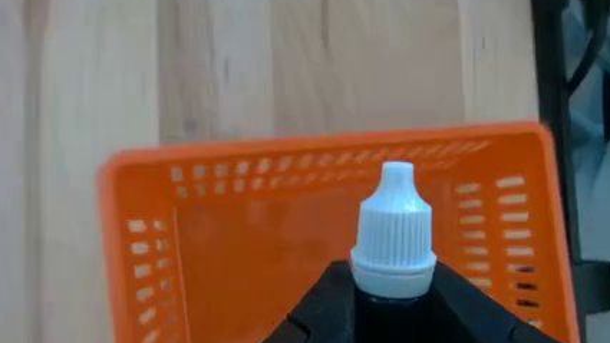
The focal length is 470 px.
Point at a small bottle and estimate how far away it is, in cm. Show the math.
Position in the image: (392, 257)
Edge pixels: (356, 284), (429, 284)
Size in pixels = 429 - 356 = 73 px
True size: about 1.4 cm
Depth = focal length * true size / size in pixels = 470 * 1.4 / 73 = 9.0 cm
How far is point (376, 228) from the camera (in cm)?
9.0
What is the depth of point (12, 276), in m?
0.17
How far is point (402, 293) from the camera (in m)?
0.09
